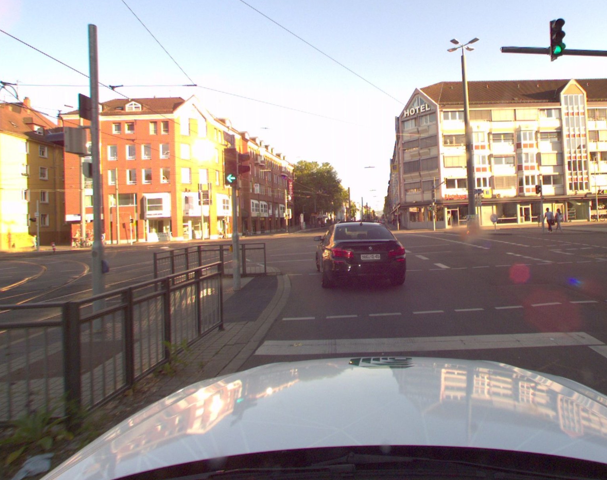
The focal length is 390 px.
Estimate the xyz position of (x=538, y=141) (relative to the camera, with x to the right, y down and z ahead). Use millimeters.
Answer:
(32166, -13218, 47137)

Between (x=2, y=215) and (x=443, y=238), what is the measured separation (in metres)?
57.0

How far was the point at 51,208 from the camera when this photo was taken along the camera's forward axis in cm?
6443

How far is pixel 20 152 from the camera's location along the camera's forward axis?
5920 cm

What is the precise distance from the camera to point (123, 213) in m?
55.9

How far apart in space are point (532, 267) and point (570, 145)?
170 feet

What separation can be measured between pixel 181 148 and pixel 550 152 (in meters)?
51.9

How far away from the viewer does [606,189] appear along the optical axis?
44944mm

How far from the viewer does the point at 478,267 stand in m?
10.5

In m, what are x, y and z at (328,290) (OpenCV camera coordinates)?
(0.60, 1.05, 8.30)

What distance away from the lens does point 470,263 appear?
11746 millimetres

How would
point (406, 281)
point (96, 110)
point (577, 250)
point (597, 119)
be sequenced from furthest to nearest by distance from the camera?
point (597, 119) > point (577, 250) > point (406, 281) > point (96, 110)

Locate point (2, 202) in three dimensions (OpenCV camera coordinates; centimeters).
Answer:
(-3697, -501, 5669)

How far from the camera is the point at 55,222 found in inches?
2561

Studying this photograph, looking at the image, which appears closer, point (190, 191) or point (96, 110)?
point (96, 110)

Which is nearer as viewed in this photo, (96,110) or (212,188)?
(96,110)

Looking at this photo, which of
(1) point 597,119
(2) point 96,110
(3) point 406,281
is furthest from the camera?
(1) point 597,119

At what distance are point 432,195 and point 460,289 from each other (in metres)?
42.0

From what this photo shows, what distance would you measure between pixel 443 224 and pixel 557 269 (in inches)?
1667

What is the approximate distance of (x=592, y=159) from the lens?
49.4 metres

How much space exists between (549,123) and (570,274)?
49.2m

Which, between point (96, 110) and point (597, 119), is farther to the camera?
point (597, 119)

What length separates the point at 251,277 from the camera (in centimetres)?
1095
